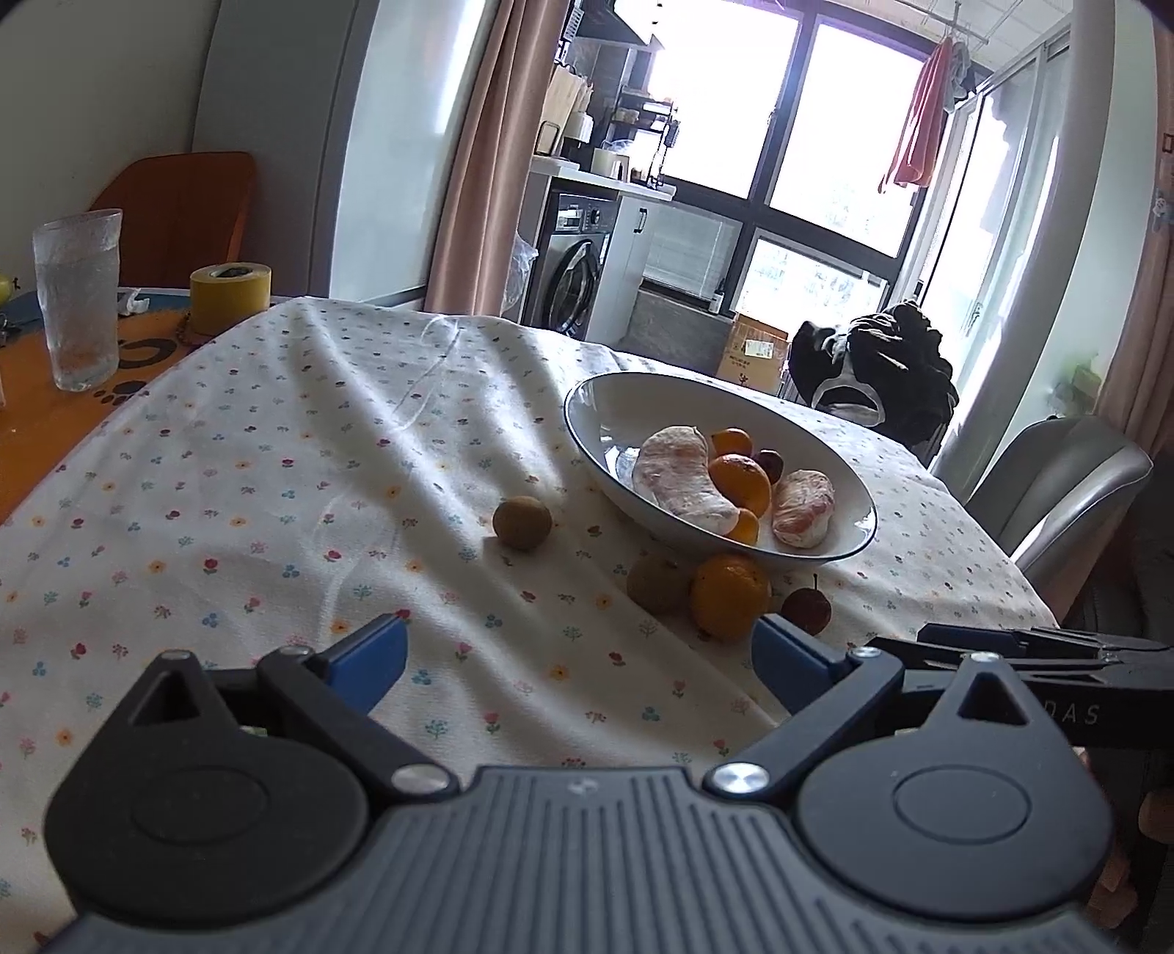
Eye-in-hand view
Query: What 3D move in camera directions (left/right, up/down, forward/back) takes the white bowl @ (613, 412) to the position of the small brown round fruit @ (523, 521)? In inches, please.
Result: 1.9 inches left, then 2.6 inches down, then 4.2 inches back.
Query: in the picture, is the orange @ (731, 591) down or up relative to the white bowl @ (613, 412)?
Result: Down.
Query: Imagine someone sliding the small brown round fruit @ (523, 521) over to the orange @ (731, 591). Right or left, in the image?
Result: Right.
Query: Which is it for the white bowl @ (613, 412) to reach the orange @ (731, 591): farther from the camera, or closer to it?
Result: Closer.
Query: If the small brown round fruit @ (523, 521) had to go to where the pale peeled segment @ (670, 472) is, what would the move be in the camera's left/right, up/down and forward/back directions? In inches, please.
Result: 3.0 inches right, then 1.0 inches up, then 1.9 inches forward.
